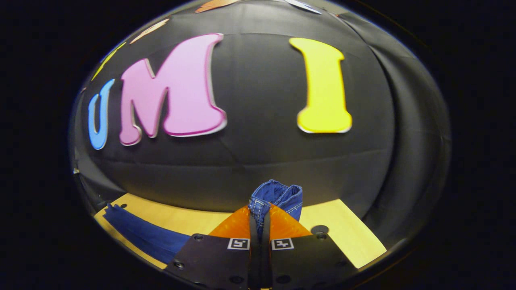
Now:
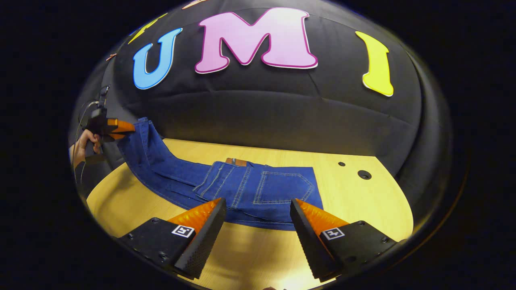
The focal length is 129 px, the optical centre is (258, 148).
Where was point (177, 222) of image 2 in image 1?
on the gripper
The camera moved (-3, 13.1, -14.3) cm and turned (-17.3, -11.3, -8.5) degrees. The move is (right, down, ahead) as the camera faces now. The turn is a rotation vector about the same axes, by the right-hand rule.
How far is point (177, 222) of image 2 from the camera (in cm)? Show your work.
In image 1: it moves with the camera, so can't triangulate
Estimated depth ≈ 7.8 cm
